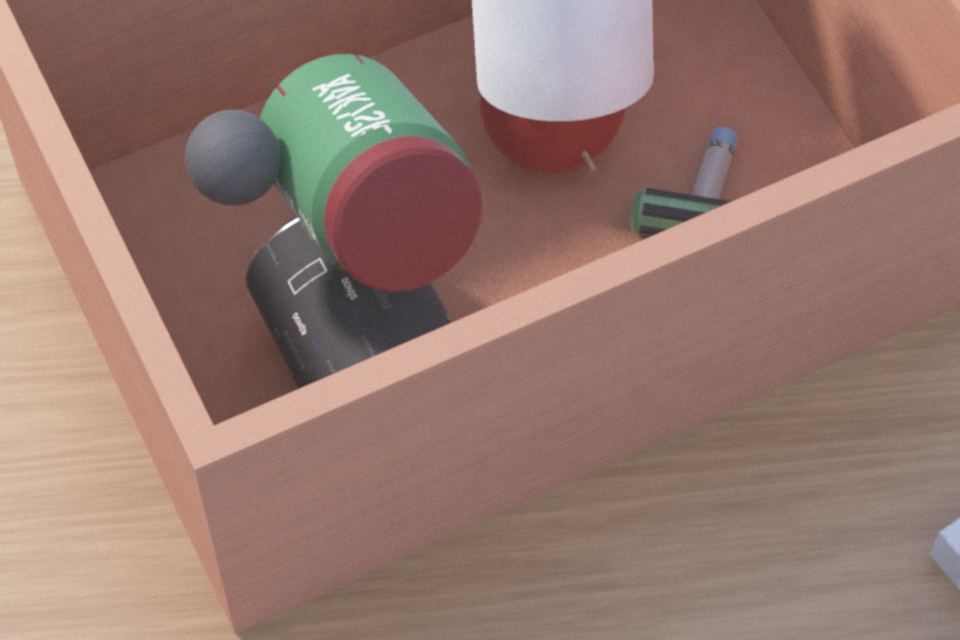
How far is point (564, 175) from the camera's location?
3.903ft

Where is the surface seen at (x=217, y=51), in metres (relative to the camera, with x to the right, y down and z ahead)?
(-0.122, -0.125, 1.159)

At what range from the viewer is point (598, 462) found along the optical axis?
1.113m

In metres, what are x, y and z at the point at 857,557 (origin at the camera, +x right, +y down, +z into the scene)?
(0.167, 0.105, 1.099)

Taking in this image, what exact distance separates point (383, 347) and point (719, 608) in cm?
18.7

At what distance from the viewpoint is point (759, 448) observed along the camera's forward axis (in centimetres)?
112.4

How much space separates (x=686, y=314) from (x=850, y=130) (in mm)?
212

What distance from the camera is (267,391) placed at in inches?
44.70

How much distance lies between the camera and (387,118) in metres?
1.010

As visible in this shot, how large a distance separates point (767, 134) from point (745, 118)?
1.4cm

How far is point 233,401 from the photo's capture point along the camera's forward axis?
1.133 m

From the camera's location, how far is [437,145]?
1.004 meters

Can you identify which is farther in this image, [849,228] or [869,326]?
[869,326]

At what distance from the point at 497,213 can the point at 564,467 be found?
0.144 meters

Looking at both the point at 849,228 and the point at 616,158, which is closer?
the point at 849,228

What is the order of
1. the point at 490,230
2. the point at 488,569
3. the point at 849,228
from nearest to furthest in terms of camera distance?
the point at 849,228
the point at 488,569
the point at 490,230

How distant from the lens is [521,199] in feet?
3.882
